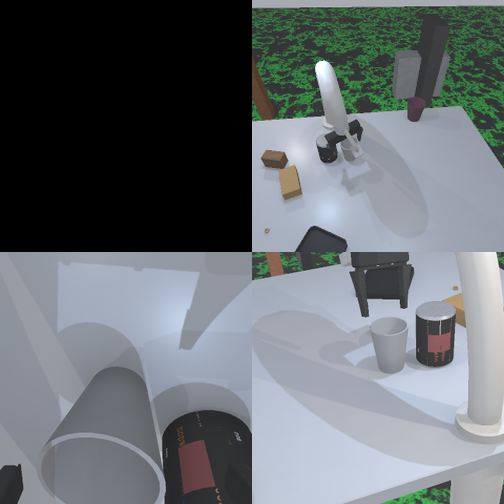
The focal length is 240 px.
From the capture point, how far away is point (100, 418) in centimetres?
12.5

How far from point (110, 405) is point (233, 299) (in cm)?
10.6

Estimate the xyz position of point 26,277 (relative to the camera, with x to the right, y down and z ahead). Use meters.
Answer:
(-0.072, -0.073, 0.167)

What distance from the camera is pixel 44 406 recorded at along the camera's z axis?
0.739 feet

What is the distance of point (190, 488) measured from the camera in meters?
0.151

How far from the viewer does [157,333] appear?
0.180m

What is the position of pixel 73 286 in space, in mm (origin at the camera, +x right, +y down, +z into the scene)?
(-38, -65, 168)

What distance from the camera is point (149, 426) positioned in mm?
143

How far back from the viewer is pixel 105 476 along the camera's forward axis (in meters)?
0.169

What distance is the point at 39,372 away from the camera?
20.6 cm

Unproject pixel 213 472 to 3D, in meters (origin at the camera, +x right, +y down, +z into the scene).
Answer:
(0.052, 0.057, 0.153)

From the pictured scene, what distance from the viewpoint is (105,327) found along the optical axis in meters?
0.181

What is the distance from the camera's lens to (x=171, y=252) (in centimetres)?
15.4
